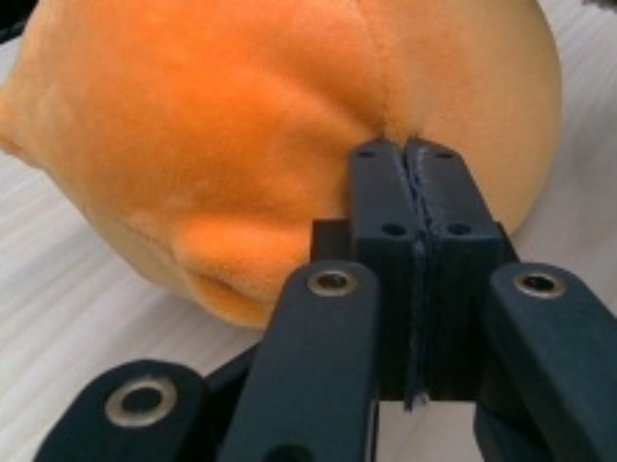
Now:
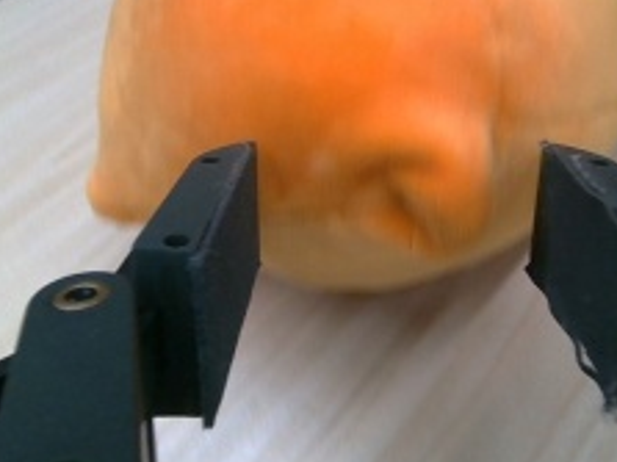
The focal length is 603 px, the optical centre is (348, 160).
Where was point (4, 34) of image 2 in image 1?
out of view
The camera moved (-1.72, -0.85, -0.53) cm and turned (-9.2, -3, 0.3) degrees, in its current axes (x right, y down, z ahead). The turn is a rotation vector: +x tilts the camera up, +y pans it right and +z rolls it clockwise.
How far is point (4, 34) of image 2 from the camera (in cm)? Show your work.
Same point in image 1: out of view, so can't triangulate
Depth ≈ 32.6 cm
